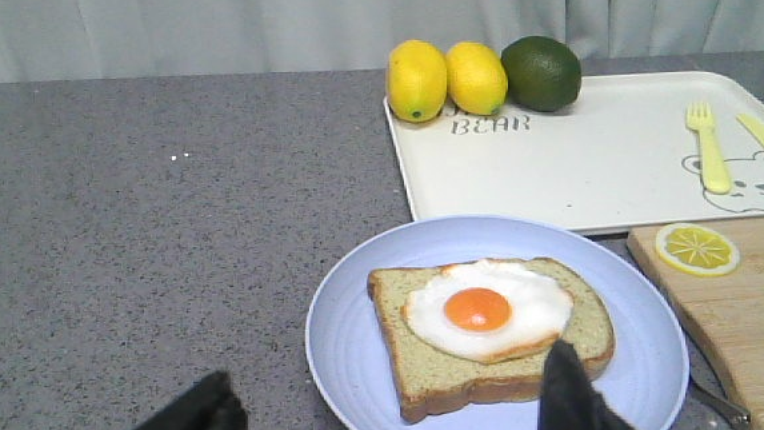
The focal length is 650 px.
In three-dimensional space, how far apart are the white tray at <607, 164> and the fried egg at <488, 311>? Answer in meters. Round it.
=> approx. 0.26 meters
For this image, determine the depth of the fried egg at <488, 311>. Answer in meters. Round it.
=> approx. 0.40 meters
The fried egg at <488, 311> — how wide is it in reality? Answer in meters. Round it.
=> approx. 0.10 meters
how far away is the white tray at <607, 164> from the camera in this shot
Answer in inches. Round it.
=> approx. 23 inches
